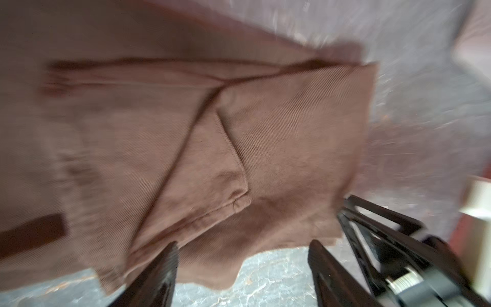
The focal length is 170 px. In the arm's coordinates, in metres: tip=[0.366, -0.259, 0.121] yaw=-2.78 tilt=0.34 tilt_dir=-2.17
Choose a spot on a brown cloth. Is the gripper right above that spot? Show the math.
Brown cloth: at (207, 154)
Going straight down, the gripper lands at: (218, 181)
Offset right in the image ≈ -0.009 m
Offset up in the image ≈ 0.026 m
Image right, in the arm's axes = (cos(yaw), sin(yaw)) = (cos(-2.78), sin(-2.78)) = (-0.935, -0.354)
Image up, in the arm's axes = (-sin(yaw), cos(yaw)) = (0.354, -0.935)
Move = offset right × image right + offset up × image up = -0.009 × (-0.935, -0.354) + 0.026 × (0.354, -0.935) = (0.018, -0.021) m
Goal = tip + move = (0.366, -0.259) + (0.018, -0.021) = (0.384, -0.280) m
Distance to move = √(0.018² + (-0.021)²) = 0.028 m
Lined up (within 0.02 m)? 0.028 ≥ 0.02, so no
